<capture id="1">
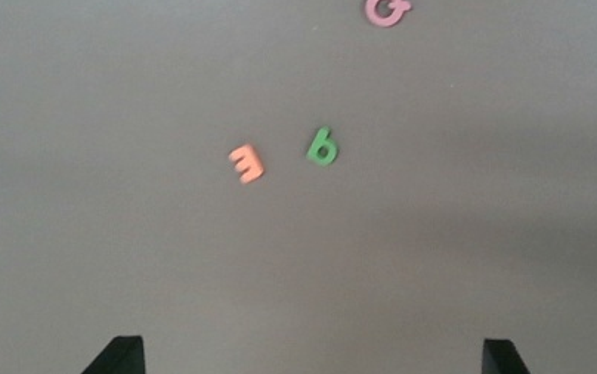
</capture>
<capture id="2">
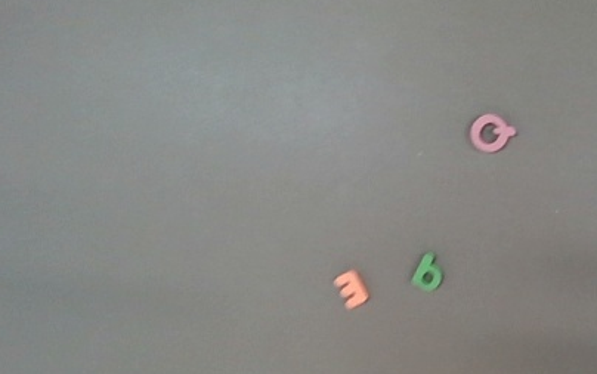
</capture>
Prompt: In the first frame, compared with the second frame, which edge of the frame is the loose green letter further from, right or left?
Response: Right.

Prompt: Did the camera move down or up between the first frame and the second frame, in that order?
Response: Up.

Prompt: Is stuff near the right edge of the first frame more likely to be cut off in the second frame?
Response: Yes.

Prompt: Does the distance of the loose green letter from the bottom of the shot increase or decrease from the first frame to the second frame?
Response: Decrease.

